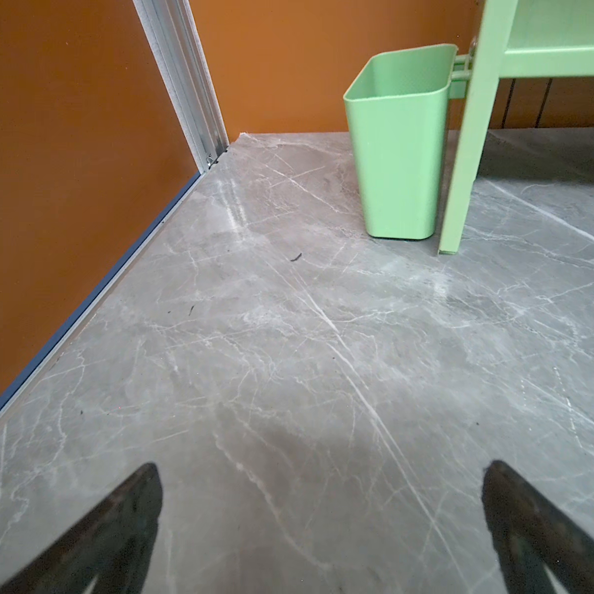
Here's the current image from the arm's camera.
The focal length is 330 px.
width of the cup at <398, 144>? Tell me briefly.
Approximately 0.058 meters.
